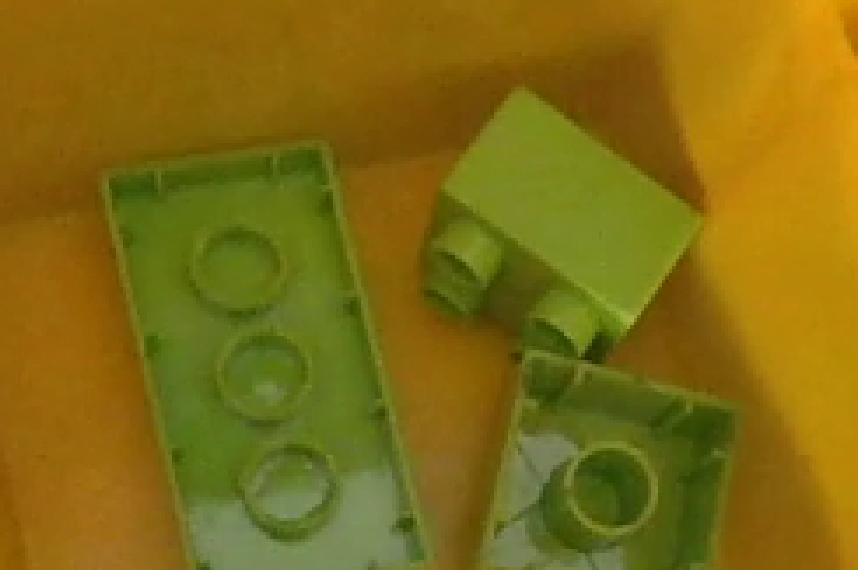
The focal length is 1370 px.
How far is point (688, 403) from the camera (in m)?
0.19
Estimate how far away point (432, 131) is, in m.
0.20
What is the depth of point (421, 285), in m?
0.20
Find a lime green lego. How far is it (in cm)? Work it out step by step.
Position in the image: (264, 368)
Endpoints: (153, 398), (375, 346)
Apparent size = √((375 - 153)² + (398 - 346)²) = 228 px
Actual size ≈ 3.1 cm
Depth = focal length · actual size / apparent size = 1370 · 3.1 / 228 = 18.6 cm
